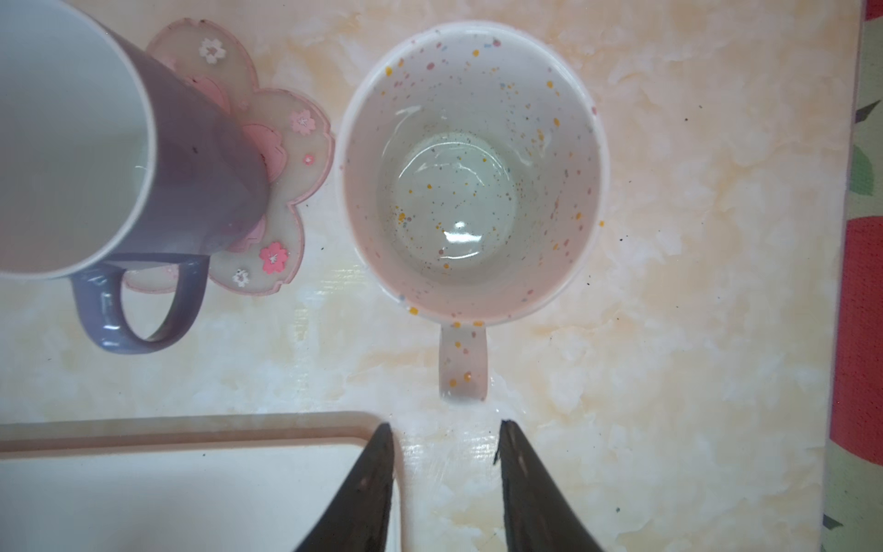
Which of the handle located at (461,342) or the speckled white mug would a wiper moving downward from the image's top border reach sooner?
the speckled white mug
Which is safer from a crop that removes the bottom part of the photo, the handle or the speckled white mug?
the speckled white mug
When painting this scene from back to front, would the speckled white mug be painted before the handle?
yes
Does `assert z(the handle) <= z(the speckled white mug)` pass, with z the distance along the camera's optical axis?
yes
